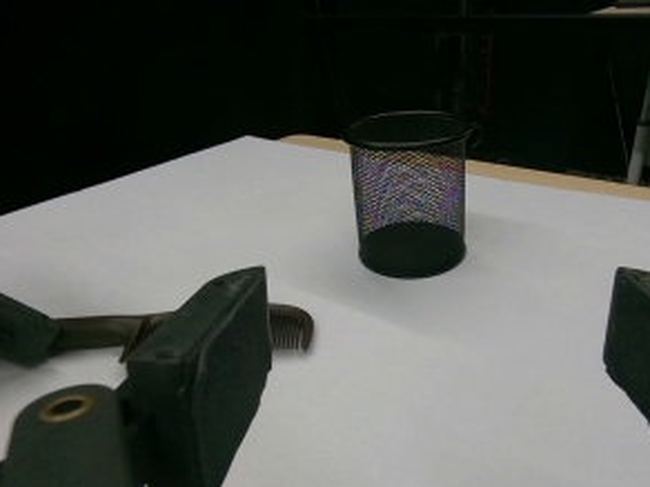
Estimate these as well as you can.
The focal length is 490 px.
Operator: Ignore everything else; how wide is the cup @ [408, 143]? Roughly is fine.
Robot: 7 centimetres.
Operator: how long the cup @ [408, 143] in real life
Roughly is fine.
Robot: 12 centimetres.
